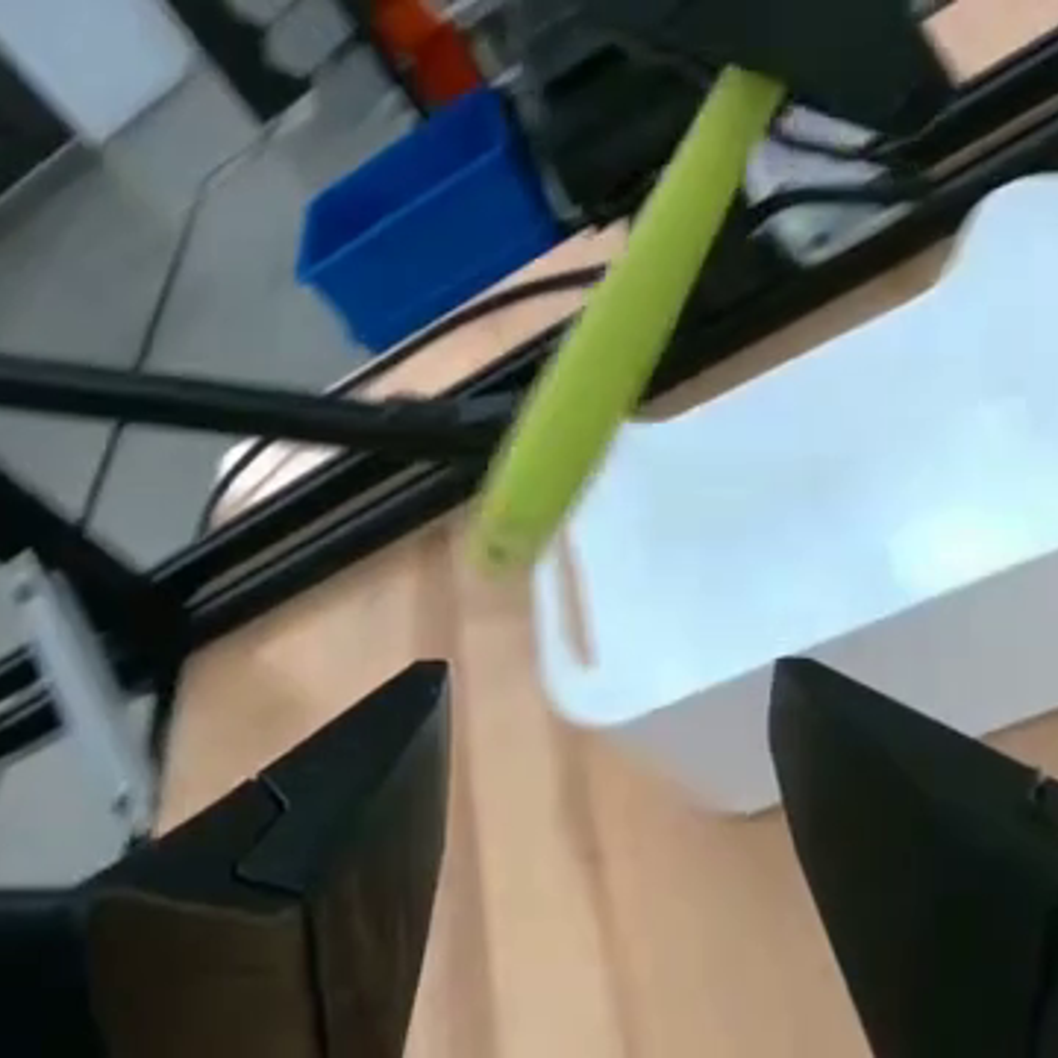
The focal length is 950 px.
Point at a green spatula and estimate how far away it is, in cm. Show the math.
Position in the image: (618, 295)
Edge pixels: (587, 296), (668, 344)
Size in the image = sqrt((668 - 587)**2 + (344 - 296)**2) = 94 px
Physical size ~ 1.7 cm
Depth = focal length * physical size / size in the image = 950 * 1.7 / 94 = 17.2 cm
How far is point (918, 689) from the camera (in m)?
0.251
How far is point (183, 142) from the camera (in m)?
4.432
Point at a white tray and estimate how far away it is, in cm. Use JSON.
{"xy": [983, 589], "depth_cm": 22.1}
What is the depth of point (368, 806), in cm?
7.0
